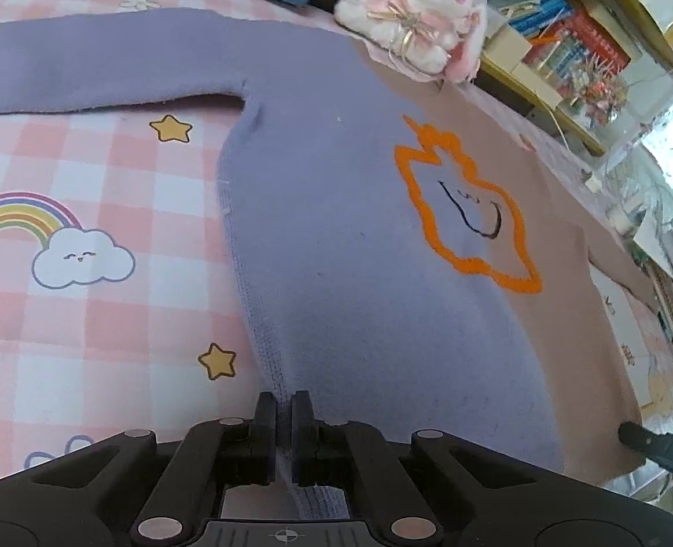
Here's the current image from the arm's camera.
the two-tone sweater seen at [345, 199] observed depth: 25.1 cm
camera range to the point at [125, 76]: 22.0 cm
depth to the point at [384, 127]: 33.3 cm
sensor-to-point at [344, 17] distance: 44.6 cm
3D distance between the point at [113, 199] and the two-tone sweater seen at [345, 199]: 12.9 cm
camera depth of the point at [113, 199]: 18.1 cm
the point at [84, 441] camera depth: 12.2 cm
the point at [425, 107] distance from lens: 41.2 cm
